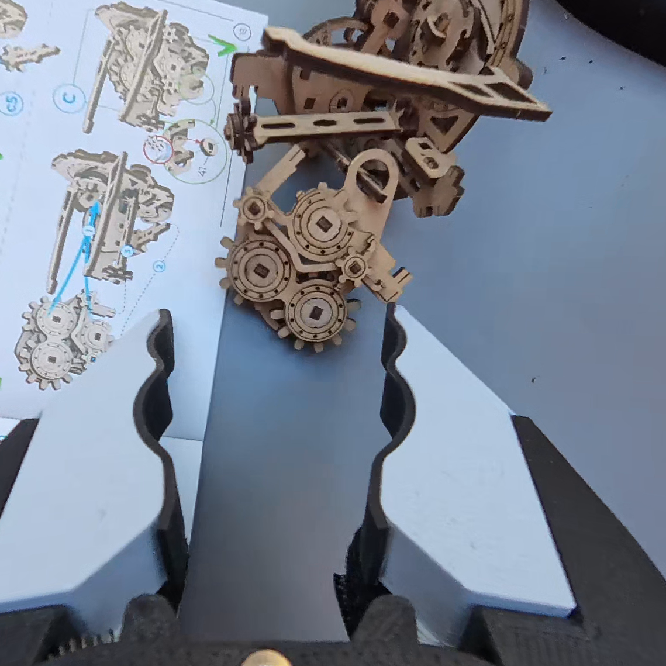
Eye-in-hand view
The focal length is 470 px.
dist the spot at pixel x=168, y=297 to the spot at pixel x=134, y=3?
A) 103 mm B) 193 mm
Answer: A)
In this picture, how far from the camera is the spot at pixel x=663, y=430?
A) 47 mm B) 211 mm C) 99 mm
Answer: B)
camera distance: the spot at pixel x=123, y=392 less than the spot at pixel x=99, y=276?
A) Yes B) No
Answer: A)
does the camera sit more than 100 mm from the spot at pixel x=279, y=285
A) Yes B) No
Answer: A)
Depth of the spot at pixel x=134, y=3 from the viewer?
A) 161 mm B) 47 mm C) 86 mm
Answer: A)
